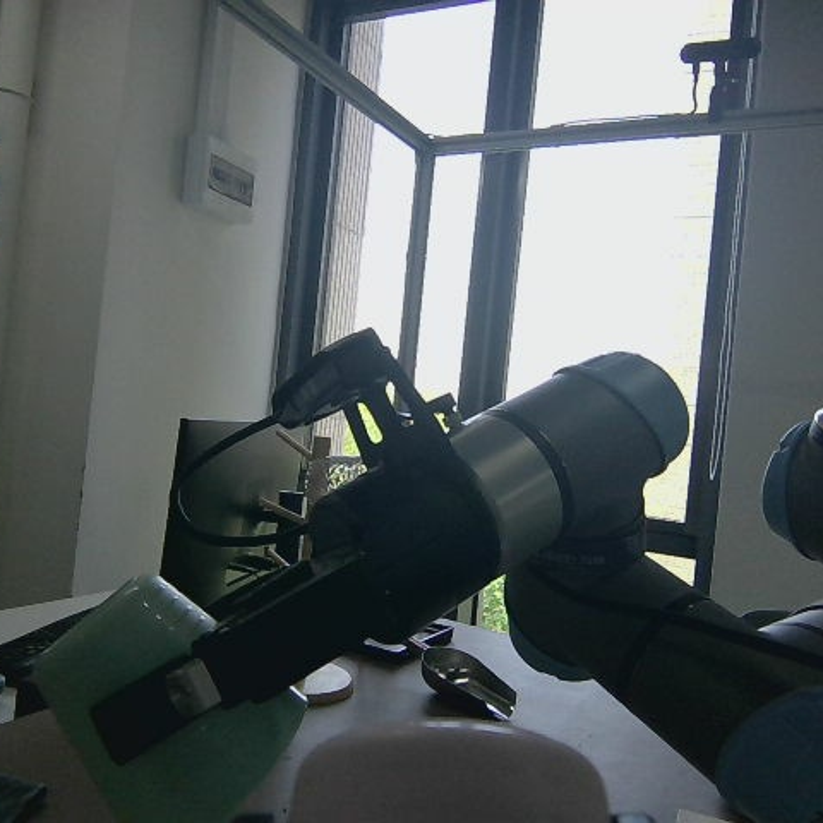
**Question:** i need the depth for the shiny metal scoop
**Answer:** about 1.095 m

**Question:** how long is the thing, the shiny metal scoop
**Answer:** about 0.148 m

